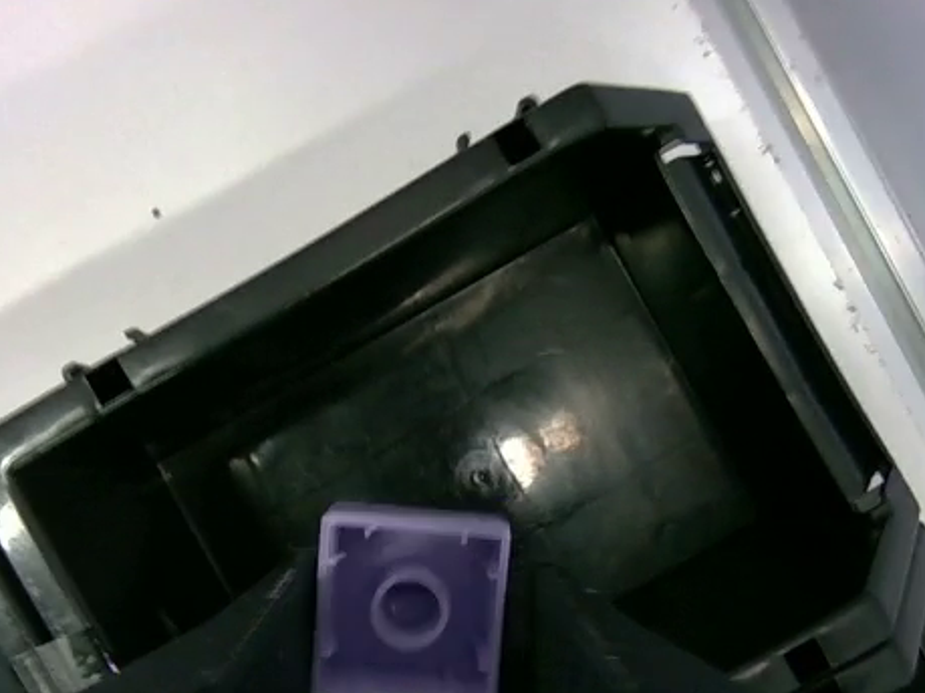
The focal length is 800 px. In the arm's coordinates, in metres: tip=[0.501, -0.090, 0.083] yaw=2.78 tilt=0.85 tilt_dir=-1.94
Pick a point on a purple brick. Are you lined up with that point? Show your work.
Purple brick: at (410, 591)
Spot straight below the gripper: (420, 577)
Offset right in the image ≈ -0.002 m
Offset up in the image ≈ -0.001 m
Image right, in the arm's axes = (cos(yaw), sin(yaw)) = (cos(2.78), sin(2.78)) = (-0.935, 0.354)
Image up, in the arm's axes = (-sin(yaw), cos(yaw)) = (-0.354, -0.935)
Move = offset right × image right + offset up × image up = -0.002 × (-0.935, 0.354) + (-0.001) × (-0.354, -0.935) = (0.002, 0.000) m
New position = tip + move = (0.501, -0.090) + (0.002, 0.000) = (0.503, -0.090) m
Length of the move = √(0.002² + 0.000²) = 0.002 m
Lined up (within 0.02 m)? 0.002 < 0.02, so yes
